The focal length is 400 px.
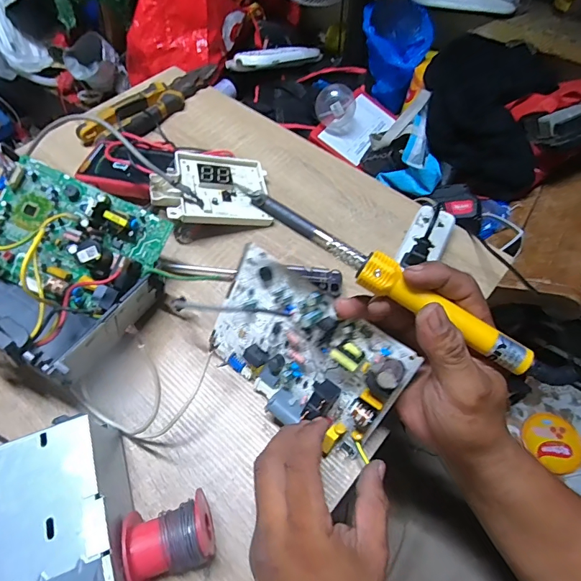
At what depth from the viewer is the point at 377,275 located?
26.2 cm

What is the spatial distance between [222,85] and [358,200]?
79.9 cm

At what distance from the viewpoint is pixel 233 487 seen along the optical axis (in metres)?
0.335

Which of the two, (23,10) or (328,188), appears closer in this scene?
(328,188)

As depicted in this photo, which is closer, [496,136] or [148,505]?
[148,505]

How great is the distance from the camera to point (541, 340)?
1.117m

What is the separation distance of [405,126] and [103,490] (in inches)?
32.43

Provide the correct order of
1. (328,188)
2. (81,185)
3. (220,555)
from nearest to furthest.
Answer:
(220,555) < (81,185) < (328,188)

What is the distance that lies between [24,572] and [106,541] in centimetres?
5.1

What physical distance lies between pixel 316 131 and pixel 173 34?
0.421m

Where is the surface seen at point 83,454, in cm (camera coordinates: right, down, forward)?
(-14.6, 11.5, 28.2)

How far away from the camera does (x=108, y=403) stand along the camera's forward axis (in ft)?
1.207

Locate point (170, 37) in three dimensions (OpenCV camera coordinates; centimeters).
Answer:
(-29.2, -61.5, 97.1)

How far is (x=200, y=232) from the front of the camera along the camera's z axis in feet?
1.544

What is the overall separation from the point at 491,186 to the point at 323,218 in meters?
0.585

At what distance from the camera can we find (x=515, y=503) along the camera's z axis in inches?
11.40

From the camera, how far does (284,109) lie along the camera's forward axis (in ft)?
3.434

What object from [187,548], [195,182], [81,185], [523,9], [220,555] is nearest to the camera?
[187,548]

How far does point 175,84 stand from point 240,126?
121mm

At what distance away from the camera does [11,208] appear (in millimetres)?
386

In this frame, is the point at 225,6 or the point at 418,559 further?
the point at 225,6

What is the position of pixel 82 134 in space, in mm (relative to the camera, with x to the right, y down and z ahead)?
(-277, -207, 532)

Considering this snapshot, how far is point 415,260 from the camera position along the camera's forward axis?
1.339 ft
